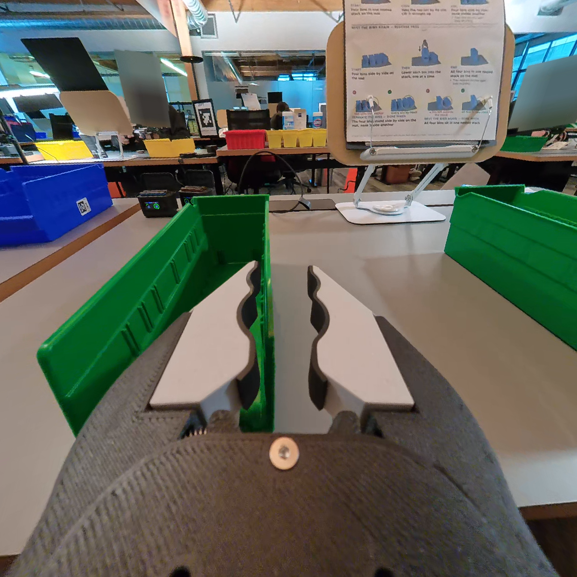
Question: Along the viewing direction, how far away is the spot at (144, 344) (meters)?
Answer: 0.176 m, roughly.

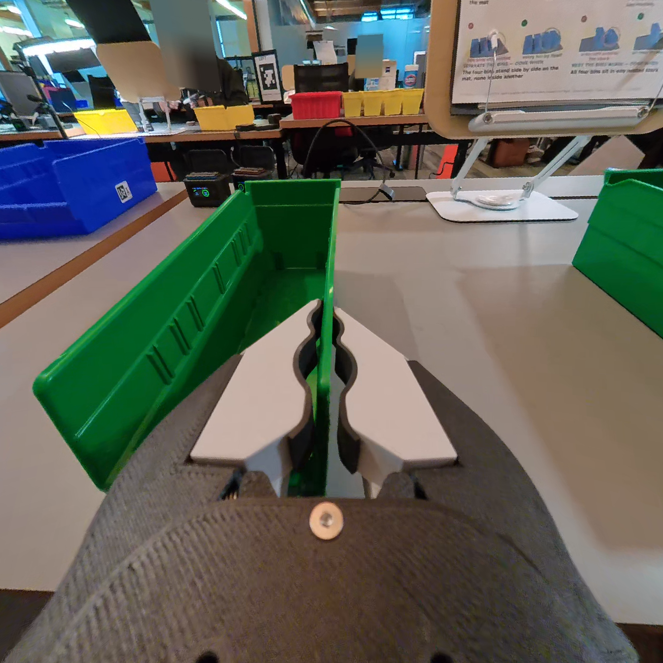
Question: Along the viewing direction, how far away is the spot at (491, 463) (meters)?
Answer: 0.064 m, roughly.

